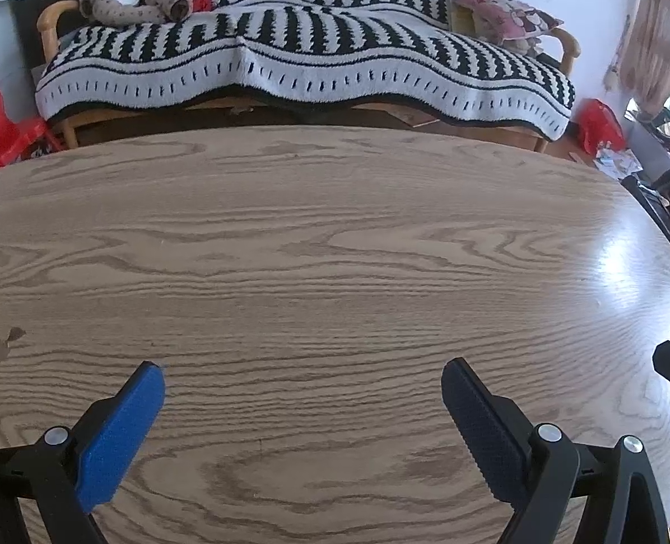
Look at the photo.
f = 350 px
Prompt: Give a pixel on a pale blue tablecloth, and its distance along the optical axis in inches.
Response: not in frame

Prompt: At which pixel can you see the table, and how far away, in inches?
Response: column 299, row 251, 11 inches

